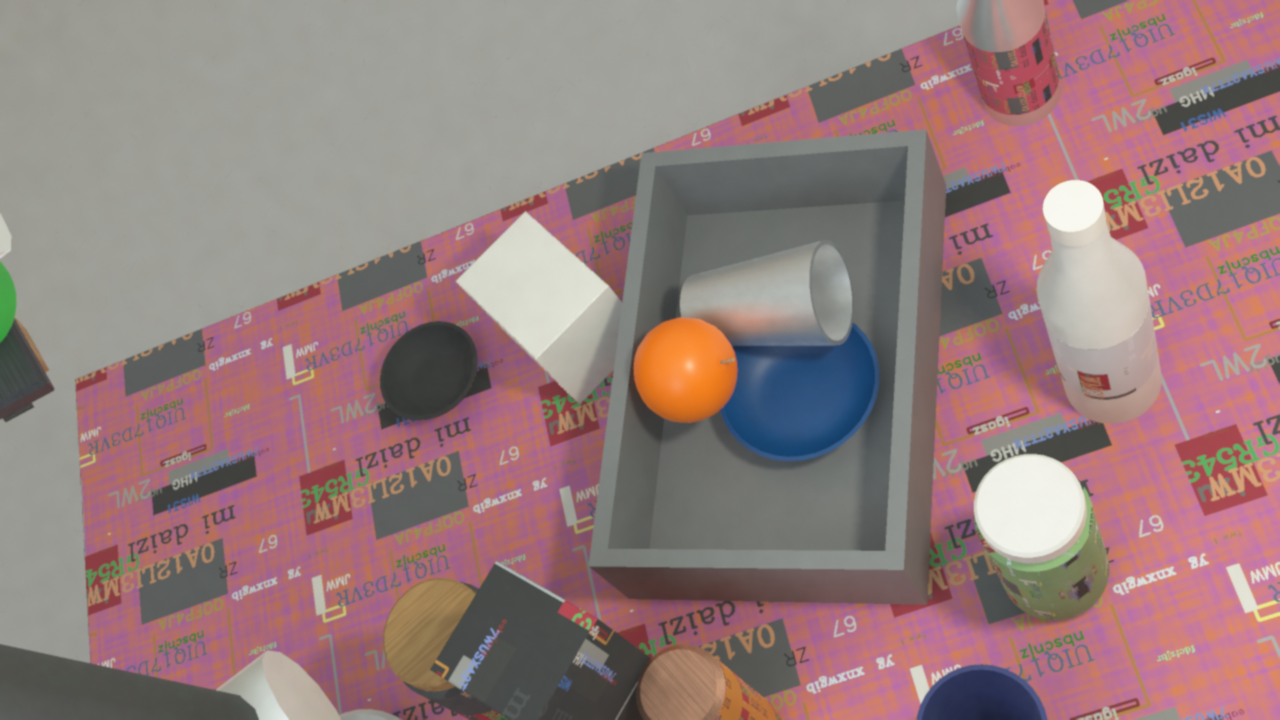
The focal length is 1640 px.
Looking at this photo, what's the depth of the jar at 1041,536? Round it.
89 centimeters
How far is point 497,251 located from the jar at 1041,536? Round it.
44 centimeters
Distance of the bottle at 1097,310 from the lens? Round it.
90 centimeters
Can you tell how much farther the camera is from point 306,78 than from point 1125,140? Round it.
153 centimeters
